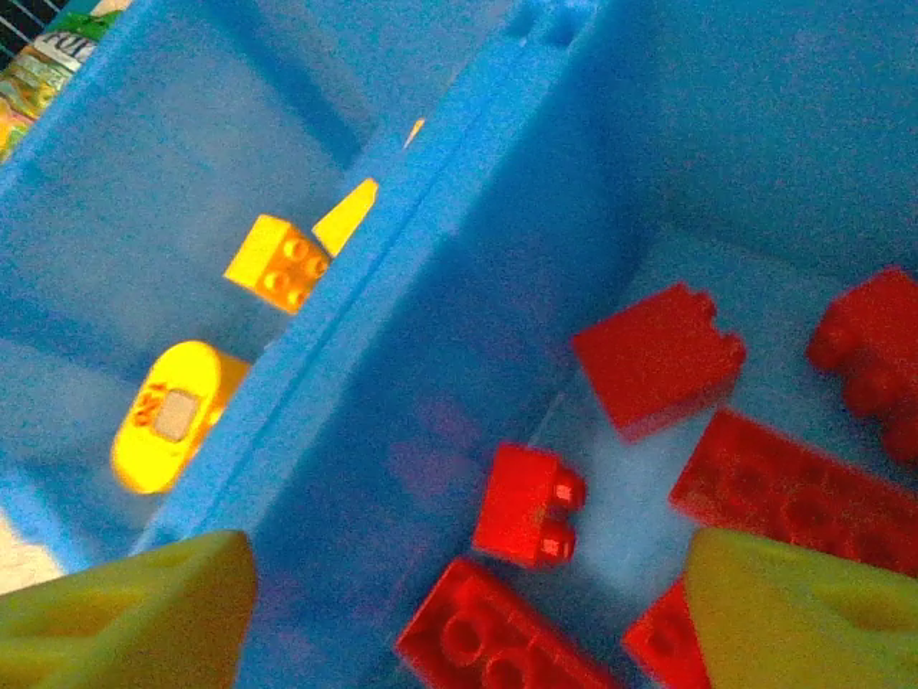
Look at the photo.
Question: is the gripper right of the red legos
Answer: No

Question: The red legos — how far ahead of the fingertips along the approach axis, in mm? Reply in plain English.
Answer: 82 millimeters more.

